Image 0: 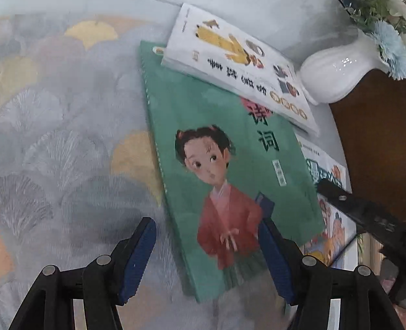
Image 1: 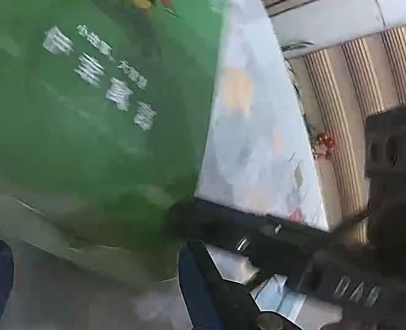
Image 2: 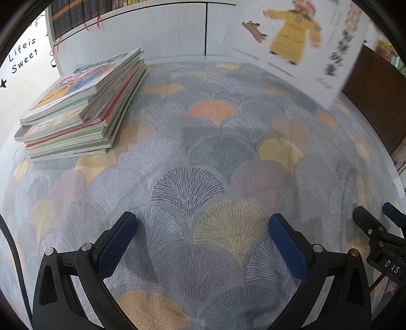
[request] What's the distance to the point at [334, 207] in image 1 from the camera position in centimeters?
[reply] Approx. 177.4 cm
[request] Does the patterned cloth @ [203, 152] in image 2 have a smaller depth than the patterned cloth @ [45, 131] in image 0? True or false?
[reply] False
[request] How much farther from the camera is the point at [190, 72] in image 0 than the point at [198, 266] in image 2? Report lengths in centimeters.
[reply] 8.0 cm
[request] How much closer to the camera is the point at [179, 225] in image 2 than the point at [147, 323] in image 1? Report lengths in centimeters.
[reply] 10.2 cm
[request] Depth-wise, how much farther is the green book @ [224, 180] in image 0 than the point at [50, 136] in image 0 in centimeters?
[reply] Approx. 5.2 cm
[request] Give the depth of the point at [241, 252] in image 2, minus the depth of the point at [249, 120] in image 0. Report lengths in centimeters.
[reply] -9.2 cm
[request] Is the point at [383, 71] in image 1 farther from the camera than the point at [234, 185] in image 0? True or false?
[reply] True
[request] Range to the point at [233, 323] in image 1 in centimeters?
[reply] Approx. 8.5 cm
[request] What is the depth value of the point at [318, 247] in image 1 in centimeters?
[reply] Approx. 16.0 cm
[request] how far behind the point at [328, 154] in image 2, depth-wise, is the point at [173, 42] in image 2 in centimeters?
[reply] Approx. 17.1 cm
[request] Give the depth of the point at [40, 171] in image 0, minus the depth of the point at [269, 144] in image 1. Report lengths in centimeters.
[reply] -29.3 cm
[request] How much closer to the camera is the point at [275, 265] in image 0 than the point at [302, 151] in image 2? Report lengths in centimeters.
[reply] 6.7 cm
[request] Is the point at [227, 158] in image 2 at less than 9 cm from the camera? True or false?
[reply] False
